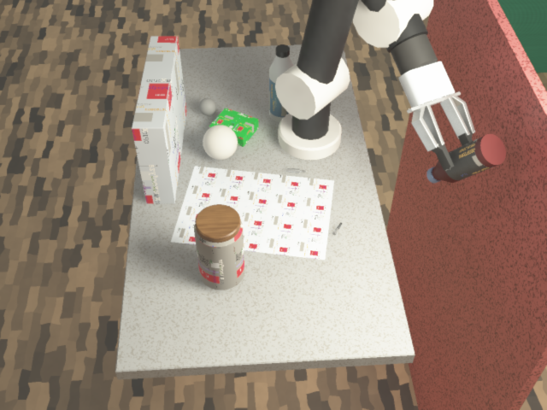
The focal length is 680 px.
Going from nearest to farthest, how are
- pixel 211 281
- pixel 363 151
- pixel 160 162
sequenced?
pixel 211 281 → pixel 160 162 → pixel 363 151

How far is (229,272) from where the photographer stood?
118.3 cm

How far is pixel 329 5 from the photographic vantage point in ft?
3.860

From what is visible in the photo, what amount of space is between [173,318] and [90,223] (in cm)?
140.7

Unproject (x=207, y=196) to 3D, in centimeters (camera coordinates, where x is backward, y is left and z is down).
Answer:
(-137.8, 13.5, -1.8)

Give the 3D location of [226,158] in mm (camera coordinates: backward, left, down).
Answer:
(-1429, 100, -99)

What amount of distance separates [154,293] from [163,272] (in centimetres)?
4.9

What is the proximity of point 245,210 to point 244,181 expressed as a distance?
0.267 ft

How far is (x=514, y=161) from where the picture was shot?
1.221m

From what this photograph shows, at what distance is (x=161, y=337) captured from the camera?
115.5 cm

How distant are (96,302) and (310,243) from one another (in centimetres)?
119.3

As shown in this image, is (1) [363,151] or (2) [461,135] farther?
(1) [363,151]

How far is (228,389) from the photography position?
2046 mm

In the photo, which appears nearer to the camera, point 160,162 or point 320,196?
point 160,162

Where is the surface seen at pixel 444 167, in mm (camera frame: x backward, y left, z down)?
(-1226, -309, -67)

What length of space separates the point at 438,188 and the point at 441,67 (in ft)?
1.664

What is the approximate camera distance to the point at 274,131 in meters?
1.513

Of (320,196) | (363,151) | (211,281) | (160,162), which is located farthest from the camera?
(363,151)

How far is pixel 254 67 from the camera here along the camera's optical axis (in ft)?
5.490

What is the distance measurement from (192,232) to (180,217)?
4.8 centimetres

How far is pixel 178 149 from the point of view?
141.2 cm

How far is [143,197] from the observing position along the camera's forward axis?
137.5 cm
